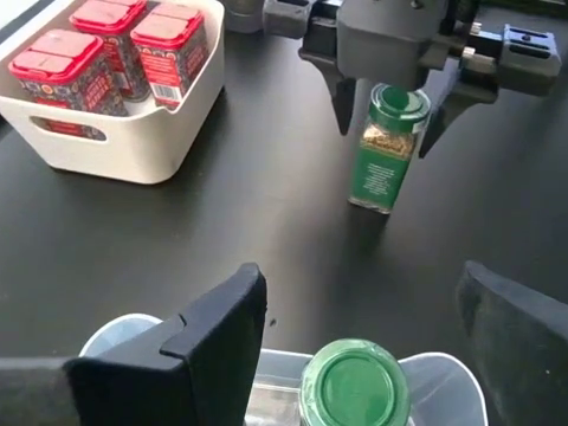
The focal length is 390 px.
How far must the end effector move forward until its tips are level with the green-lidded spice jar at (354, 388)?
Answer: 2.5cm
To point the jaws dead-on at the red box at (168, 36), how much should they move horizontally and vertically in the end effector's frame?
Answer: left by 14.8cm and up by 9.2cm
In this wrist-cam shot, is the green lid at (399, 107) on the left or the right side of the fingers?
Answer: right
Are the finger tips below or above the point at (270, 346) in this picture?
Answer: above
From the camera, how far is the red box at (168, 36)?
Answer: 33.2cm
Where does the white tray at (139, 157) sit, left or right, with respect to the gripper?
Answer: left
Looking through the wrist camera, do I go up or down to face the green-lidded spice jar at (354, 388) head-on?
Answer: down
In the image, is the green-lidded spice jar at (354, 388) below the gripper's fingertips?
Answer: yes
